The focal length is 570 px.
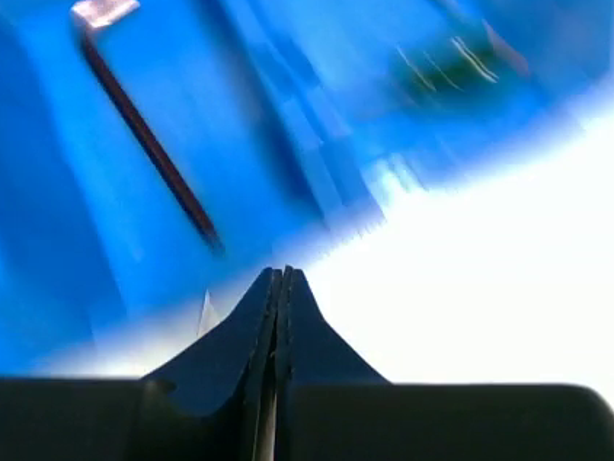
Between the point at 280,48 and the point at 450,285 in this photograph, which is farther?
the point at 450,285

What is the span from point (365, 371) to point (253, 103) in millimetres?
290

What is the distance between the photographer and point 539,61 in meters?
0.322

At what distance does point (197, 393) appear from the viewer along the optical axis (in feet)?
0.240

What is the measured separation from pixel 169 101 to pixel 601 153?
266 mm

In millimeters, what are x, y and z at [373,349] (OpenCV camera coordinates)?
(38, 68, 328)

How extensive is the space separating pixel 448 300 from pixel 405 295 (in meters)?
0.025

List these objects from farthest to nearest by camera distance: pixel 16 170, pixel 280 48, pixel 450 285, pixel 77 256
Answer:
pixel 450 285 → pixel 77 256 → pixel 16 170 → pixel 280 48

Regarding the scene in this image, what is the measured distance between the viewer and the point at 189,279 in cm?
34.1

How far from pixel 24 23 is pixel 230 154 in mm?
169

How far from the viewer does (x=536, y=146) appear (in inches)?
13.34

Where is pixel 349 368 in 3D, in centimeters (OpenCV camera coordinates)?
(0.6, 2.1, 8.5)

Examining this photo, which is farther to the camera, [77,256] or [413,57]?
[413,57]

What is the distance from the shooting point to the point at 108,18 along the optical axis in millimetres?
374

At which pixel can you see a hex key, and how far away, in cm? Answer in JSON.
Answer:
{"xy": [147, 146], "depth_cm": 35.4}

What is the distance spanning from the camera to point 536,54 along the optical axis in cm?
32.2

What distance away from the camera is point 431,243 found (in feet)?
1.098

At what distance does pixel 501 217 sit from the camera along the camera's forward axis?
334mm
